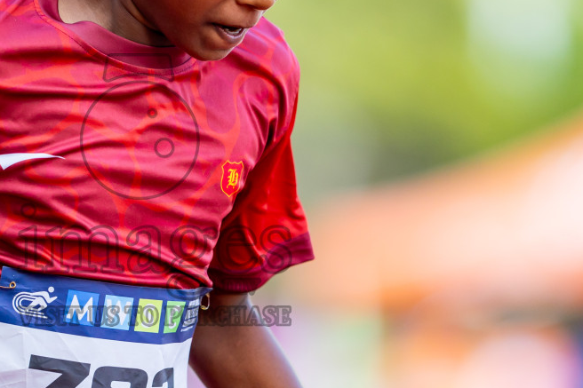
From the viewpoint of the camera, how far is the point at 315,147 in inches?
2322

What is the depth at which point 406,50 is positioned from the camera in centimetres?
5567

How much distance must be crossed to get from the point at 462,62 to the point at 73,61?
52.4m

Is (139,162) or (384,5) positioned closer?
(139,162)

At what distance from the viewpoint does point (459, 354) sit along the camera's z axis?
81.5 feet

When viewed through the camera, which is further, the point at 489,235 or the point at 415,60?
the point at 415,60

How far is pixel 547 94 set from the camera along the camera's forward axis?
58852mm

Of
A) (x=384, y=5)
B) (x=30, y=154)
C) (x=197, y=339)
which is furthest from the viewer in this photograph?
(x=384, y=5)

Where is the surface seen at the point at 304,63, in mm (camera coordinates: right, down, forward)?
(222, -2257, 54621)

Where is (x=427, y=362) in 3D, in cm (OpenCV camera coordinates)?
(107, 133, 2496)

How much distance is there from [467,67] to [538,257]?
33397 mm

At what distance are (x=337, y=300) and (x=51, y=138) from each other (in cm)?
2178

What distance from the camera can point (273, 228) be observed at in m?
5.57

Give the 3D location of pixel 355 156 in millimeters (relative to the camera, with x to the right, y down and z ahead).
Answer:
(1222, -709, 60077)

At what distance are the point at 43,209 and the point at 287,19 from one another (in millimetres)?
48165

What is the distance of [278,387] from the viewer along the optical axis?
5591mm

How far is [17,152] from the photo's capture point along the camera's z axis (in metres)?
4.71

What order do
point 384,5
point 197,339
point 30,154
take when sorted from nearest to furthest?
point 30,154 → point 197,339 → point 384,5

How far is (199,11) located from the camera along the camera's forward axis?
4.63 metres

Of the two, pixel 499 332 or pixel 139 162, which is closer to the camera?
pixel 139 162

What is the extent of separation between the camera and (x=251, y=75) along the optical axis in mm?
5232

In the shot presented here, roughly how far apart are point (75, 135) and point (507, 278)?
64.8ft

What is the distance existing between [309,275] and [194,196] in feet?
72.4
